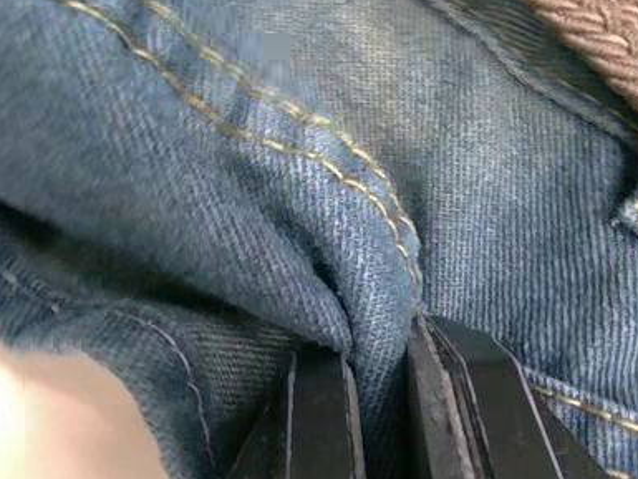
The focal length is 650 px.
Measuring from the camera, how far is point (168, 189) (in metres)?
0.080

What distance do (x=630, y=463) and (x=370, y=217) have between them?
0.164 feet

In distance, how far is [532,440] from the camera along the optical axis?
64 mm

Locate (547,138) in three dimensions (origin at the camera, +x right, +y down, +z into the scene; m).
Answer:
(0.037, -0.017, 0.106)

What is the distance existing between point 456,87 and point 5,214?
2.81 inches

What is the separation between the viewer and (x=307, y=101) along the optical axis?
0.098 meters

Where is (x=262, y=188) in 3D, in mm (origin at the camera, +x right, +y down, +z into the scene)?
(-7, -7, 85)

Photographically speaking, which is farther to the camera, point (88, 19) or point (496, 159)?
point (496, 159)

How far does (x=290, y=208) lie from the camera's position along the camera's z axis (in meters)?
0.085

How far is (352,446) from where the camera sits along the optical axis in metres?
0.065

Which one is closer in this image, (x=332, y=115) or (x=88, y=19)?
(x=88, y=19)

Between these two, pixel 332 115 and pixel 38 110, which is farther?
pixel 332 115

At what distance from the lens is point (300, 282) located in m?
0.082

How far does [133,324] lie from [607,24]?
3.28 inches

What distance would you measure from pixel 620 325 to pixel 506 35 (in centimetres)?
5.1

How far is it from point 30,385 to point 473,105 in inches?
3.24

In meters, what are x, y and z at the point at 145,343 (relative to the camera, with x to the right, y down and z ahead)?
(-0.022, 0.013, 0.082)

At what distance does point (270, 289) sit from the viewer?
3.21 inches

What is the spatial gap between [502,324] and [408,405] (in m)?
0.027

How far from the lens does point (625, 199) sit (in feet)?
0.332

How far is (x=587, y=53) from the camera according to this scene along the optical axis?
0.335ft
